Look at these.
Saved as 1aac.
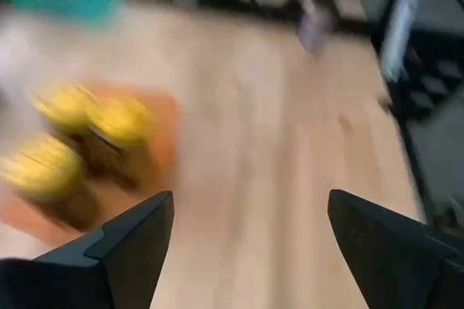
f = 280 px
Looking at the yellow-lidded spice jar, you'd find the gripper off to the right in this shot.
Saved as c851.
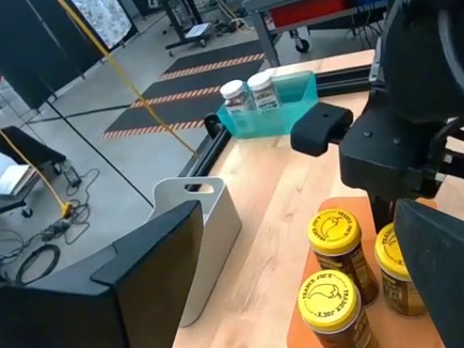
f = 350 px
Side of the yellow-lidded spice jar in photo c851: right.
